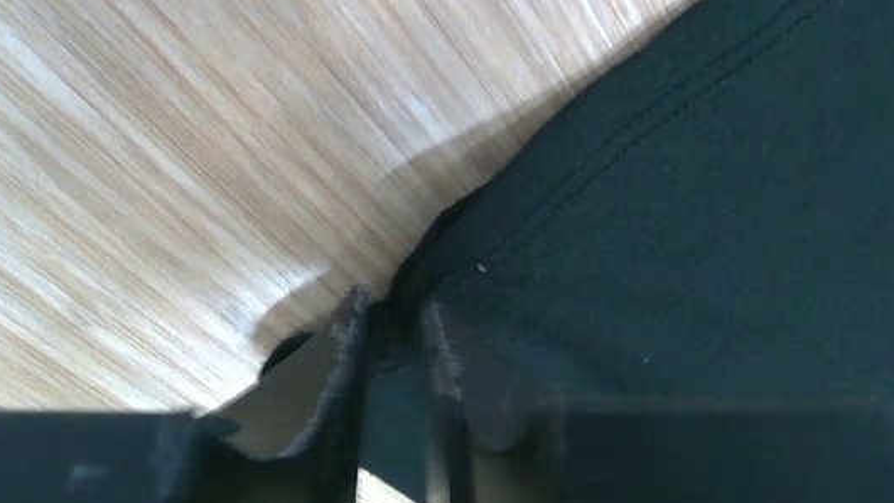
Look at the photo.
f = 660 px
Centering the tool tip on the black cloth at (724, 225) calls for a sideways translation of 3in right.
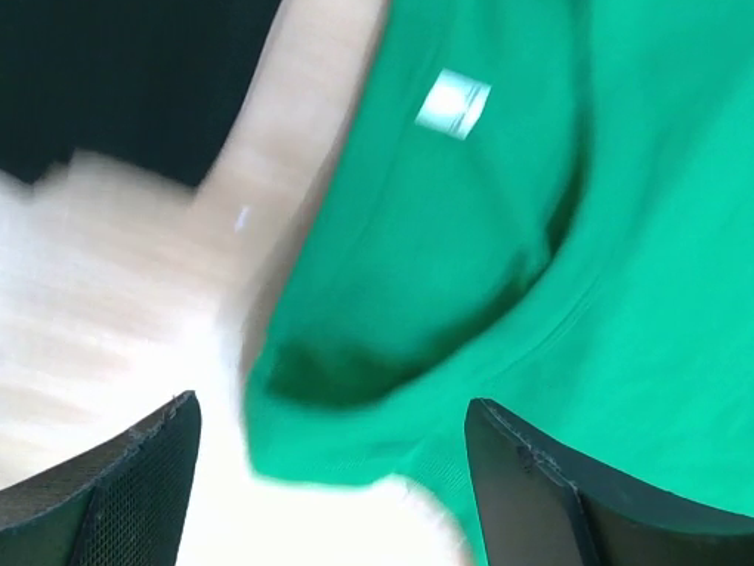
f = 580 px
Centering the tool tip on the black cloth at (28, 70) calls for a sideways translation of 3in left.
